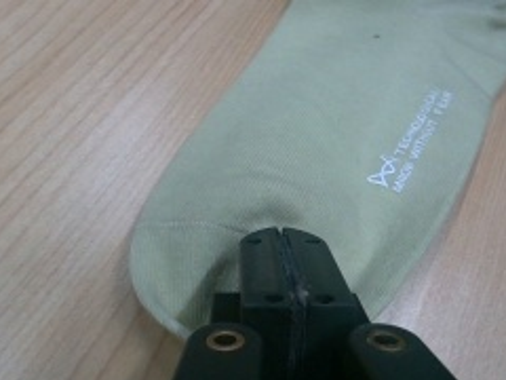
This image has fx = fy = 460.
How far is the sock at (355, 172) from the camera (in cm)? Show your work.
Physical size ≈ 7.4 cm
Endpoints: (233, 87), (437, 230)
Apparent size = √((437 - 233)² + (230 - 87)²) = 249 px
Distance = focal length · physical size / apparent size = 460 · 7.4 / 249 = 13.7 cm
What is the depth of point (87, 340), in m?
0.10
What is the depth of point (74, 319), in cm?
10.4
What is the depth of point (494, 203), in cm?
13.7
